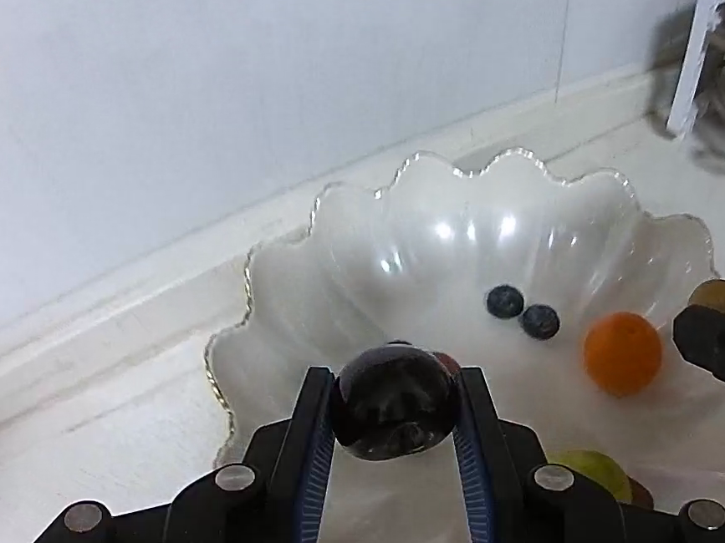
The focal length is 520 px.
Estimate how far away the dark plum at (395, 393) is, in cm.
11.7
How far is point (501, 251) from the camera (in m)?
0.323
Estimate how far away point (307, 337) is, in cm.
27.6
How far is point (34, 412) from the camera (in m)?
0.273
